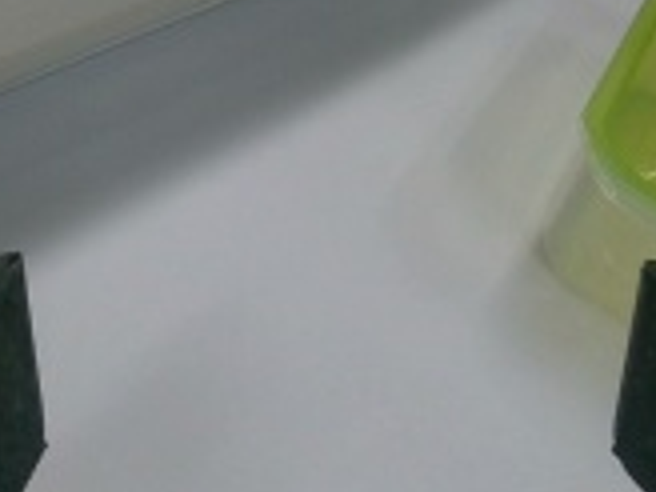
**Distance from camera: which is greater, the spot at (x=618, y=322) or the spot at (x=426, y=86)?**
The spot at (x=426, y=86)

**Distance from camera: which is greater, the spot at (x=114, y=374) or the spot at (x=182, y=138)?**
The spot at (x=182, y=138)

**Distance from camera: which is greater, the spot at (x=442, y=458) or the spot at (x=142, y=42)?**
The spot at (x=142, y=42)

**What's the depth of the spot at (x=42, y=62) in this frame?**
About 24.5 centimetres

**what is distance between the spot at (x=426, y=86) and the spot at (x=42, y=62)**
About 13.5 centimetres

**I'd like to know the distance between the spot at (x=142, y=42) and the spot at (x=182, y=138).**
About 4.2 centimetres

